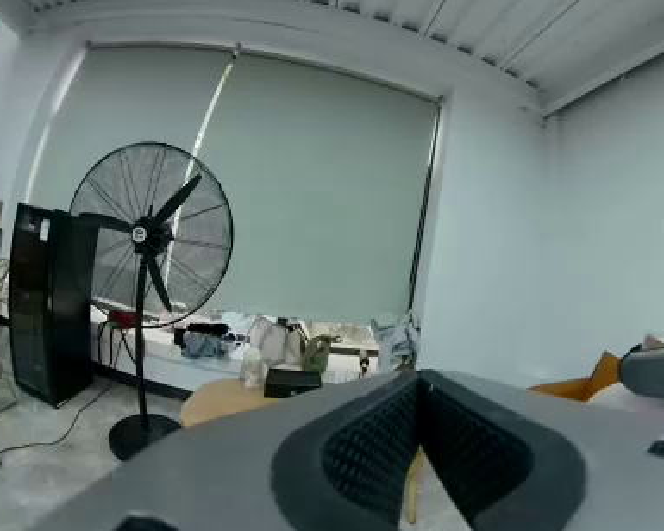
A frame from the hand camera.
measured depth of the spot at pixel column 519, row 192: 165 cm
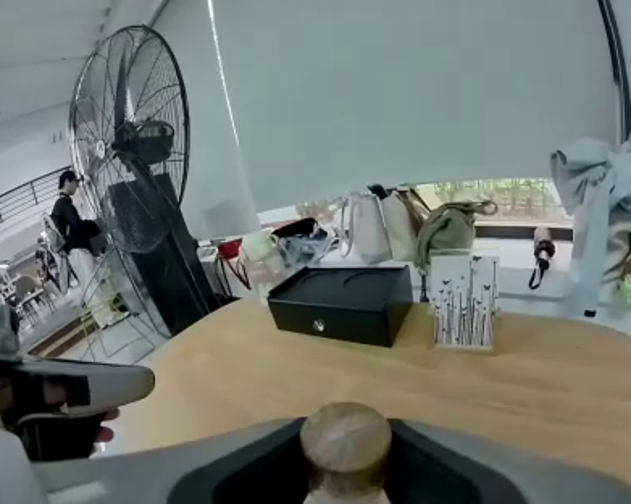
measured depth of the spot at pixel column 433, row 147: 84 cm
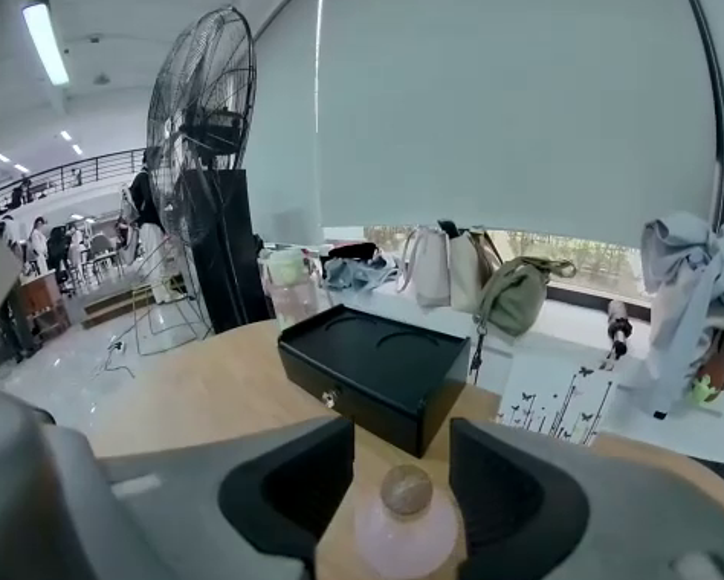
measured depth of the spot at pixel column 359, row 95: 94 cm
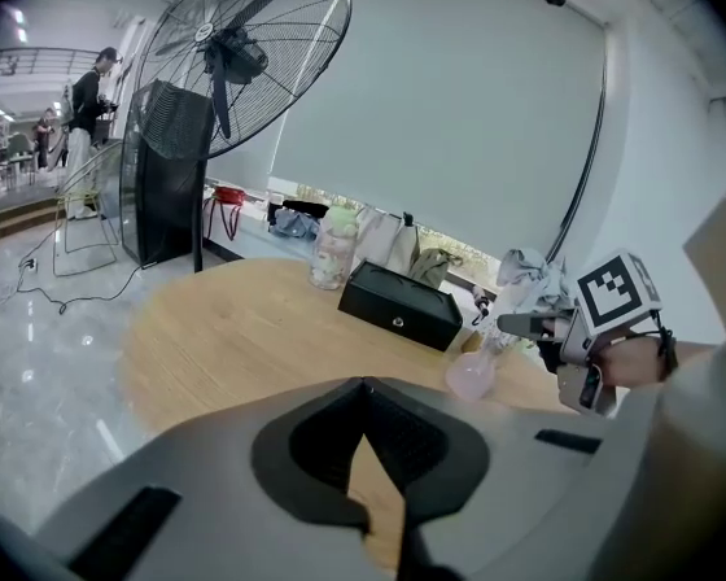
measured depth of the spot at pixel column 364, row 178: 95 cm
